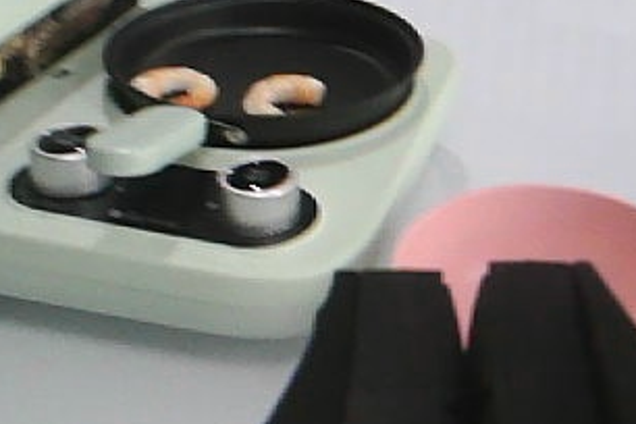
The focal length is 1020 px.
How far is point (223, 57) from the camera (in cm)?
56.7
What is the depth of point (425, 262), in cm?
41.5
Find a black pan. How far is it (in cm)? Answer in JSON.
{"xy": [246, 36], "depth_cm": 59.4}
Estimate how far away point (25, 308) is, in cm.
45.2
